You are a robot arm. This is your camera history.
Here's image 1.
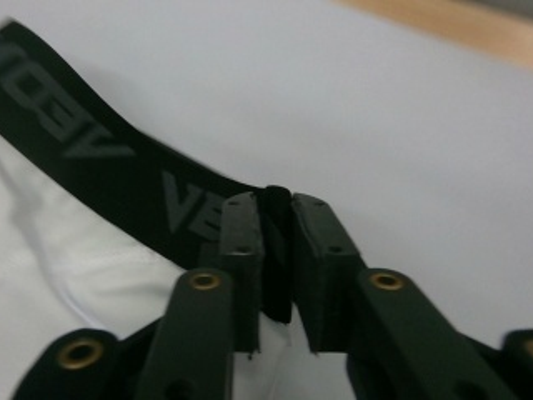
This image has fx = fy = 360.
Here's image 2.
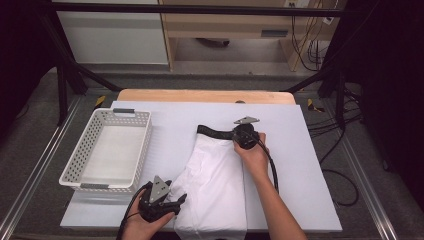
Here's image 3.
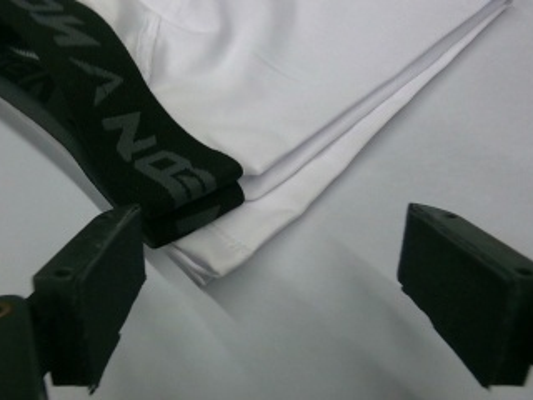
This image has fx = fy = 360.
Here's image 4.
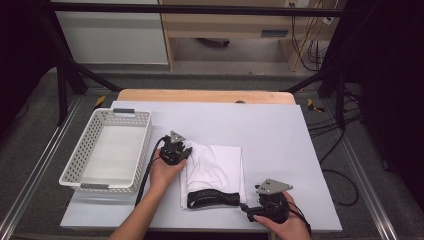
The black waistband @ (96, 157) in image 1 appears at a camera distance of 13.2 cm.
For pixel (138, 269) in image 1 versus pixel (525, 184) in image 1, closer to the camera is pixel (138, 269) in image 1.
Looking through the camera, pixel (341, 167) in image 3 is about 13.9 cm away.
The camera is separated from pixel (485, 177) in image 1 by 17.4 cm.
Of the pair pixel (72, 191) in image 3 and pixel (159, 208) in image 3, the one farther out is pixel (72, 191) in image 3.
